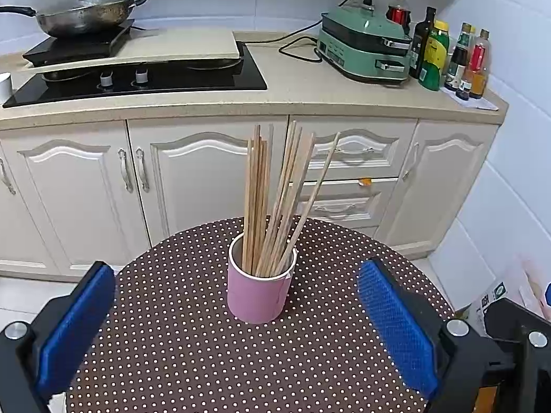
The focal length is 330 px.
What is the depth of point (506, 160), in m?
0.840
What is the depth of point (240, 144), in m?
0.826
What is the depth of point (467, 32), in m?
0.825
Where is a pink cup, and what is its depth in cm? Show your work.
Position in the image: (256, 300)
Endpoints: (227, 273), (288, 290)
Size in pixels = sqrt((288 - 227)^2 + (290 - 273)^2) = 63 px
True size ≈ 7.4 cm
Depth = focal length * true size / size in pixels = 330 * 7.4 / 63 = 38.8 cm
